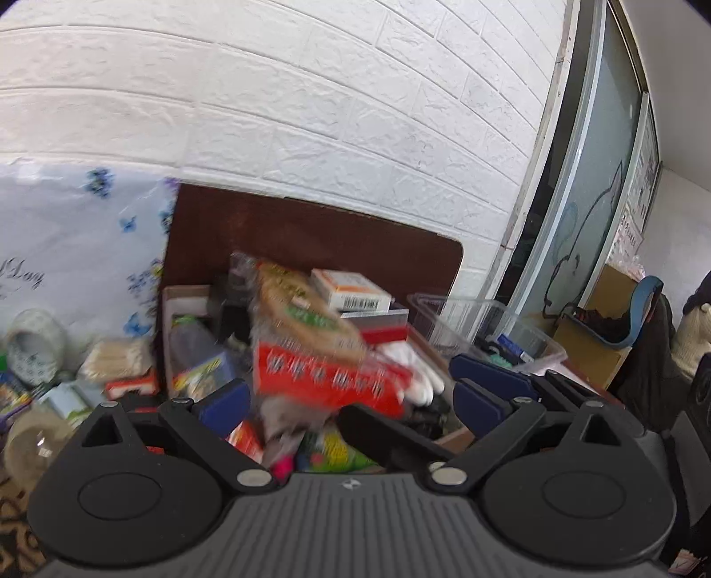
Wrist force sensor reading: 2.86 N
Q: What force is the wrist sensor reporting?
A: The wrist sensor is reporting a force of 2.86 N.
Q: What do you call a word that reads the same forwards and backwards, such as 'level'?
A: A palindrome
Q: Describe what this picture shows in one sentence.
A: A black two-fingered gripper is in front of a box crammed with packaged items, with a dark brown board and a white brick-patterned wall behind it and more clutter on both sides.
Q: Work out how far the dark board at [311, 230] is from the camera's viewpoint.
A: In camera coordinates, the dark board at [311, 230] has a depth of 0.41 metres.
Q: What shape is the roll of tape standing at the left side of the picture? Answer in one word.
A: Round
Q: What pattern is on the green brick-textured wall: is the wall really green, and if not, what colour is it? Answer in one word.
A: White
Q: is the orange label at [350, 289] closer than 0.1 metres to the camera
Answer yes or no.
A: No
